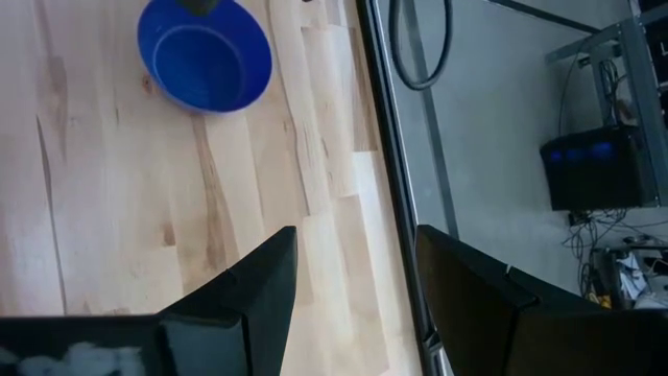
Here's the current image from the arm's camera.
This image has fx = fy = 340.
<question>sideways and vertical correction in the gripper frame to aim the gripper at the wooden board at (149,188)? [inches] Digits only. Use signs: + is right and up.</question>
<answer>(-7.1, -2.1)</answer>
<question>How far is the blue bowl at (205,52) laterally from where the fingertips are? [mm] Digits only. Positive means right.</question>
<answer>-145</answer>
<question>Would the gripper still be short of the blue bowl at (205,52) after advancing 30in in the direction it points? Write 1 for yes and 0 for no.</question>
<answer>0</answer>
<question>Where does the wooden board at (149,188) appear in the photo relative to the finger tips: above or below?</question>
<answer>above</answer>
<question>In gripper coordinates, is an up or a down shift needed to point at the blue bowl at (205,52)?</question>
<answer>up</answer>
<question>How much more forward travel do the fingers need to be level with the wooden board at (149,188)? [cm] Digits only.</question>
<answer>19.5</answer>
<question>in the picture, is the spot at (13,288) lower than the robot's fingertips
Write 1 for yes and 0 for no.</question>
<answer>1</answer>
